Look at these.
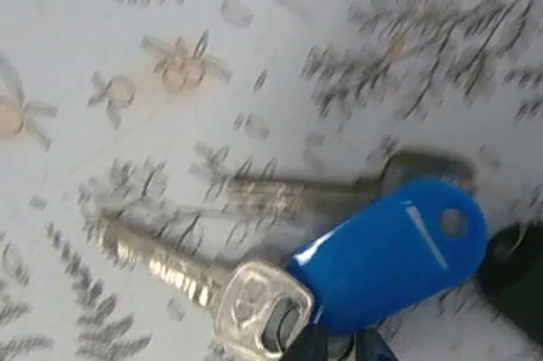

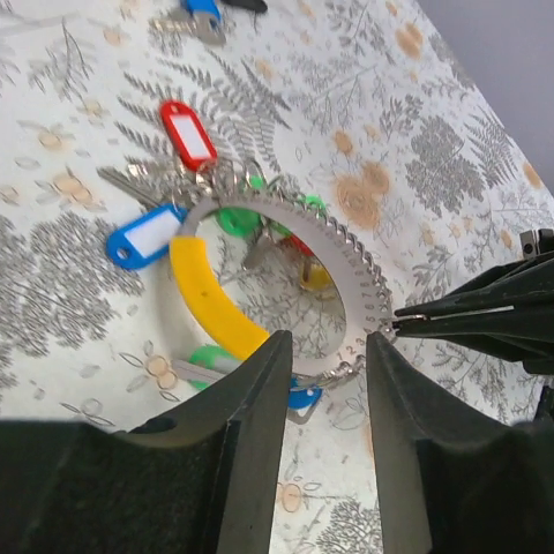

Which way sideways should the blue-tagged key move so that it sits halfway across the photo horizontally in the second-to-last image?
left
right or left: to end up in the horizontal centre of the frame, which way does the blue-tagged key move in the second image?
right
